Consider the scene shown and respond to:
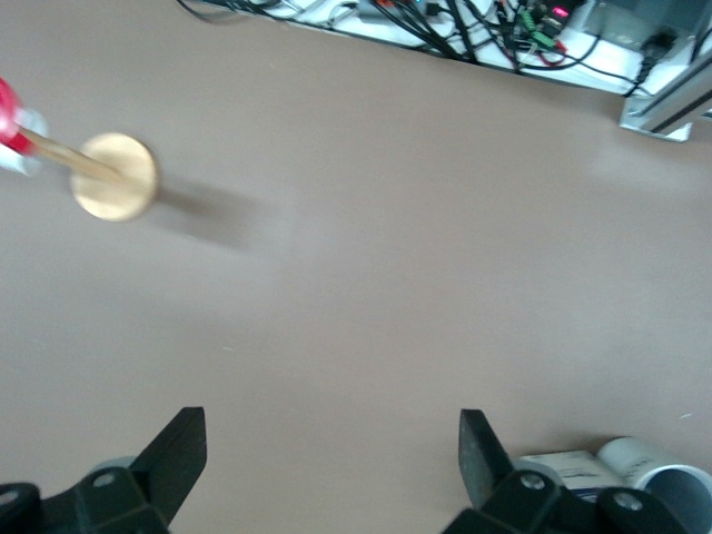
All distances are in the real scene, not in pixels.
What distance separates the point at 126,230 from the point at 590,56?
2.187ft

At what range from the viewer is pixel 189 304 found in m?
0.593

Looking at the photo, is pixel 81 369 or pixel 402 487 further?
pixel 81 369

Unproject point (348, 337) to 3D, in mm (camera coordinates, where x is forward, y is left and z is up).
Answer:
(566, 14, -86)

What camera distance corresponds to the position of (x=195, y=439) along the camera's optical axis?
0.143 metres

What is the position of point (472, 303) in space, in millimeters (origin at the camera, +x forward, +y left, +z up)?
(552, -144, -40)

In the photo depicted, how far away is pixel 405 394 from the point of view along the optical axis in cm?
55.3

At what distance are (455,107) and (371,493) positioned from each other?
0.516 metres

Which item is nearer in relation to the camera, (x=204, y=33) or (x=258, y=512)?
(x=258, y=512)

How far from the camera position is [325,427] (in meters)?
0.561

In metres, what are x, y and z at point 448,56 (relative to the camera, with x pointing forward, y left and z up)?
(0.575, -0.120, 0.289)

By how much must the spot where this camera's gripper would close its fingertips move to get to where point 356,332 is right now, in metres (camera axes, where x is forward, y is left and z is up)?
(0.401, -0.006, -0.017)

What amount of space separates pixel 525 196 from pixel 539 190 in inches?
0.72

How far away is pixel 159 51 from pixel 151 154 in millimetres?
153

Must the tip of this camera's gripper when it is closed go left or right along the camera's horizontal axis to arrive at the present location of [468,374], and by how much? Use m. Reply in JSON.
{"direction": "right", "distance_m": 0.149}

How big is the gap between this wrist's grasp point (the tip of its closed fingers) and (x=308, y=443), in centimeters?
43.3

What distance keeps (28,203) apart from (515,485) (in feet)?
2.492

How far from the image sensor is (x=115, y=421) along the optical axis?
592mm

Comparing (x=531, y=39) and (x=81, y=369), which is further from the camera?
(x=81, y=369)

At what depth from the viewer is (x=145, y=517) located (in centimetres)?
8.4

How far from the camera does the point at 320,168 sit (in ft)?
1.923

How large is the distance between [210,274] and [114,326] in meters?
0.159

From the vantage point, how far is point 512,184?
557mm

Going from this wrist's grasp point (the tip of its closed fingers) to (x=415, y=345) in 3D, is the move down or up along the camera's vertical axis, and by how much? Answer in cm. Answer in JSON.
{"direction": "down", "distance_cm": 3.3}

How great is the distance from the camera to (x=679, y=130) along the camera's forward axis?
0.527 metres
